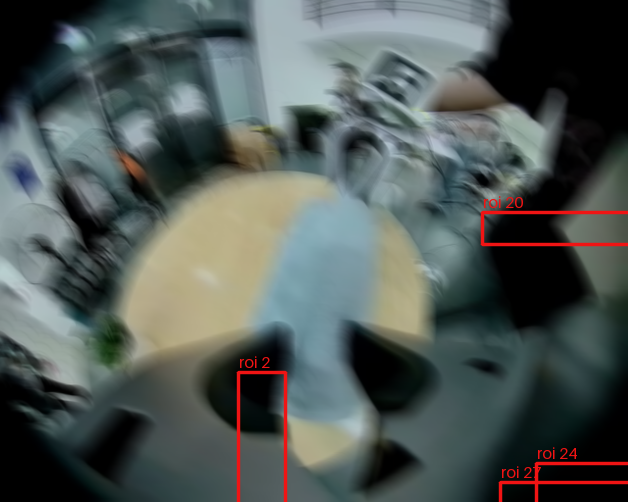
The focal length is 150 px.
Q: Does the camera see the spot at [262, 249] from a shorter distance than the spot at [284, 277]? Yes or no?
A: no
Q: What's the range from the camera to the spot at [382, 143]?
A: Roughly 16.0 centimetres from the viewpoint.
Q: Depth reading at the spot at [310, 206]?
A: That's 27.7 centimetres.
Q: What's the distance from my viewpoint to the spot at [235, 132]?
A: Roughly 179.0 centimetres from the viewpoint.
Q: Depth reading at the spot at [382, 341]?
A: About 6.4 centimetres.
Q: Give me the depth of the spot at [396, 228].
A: Estimated at 24.4 centimetres.
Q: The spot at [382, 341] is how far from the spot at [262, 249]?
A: ~20.4 centimetres
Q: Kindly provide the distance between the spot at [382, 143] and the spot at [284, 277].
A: Somewhere around 22.1 centimetres.
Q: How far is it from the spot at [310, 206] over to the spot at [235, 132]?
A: That's roughly 265.8 centimetres.
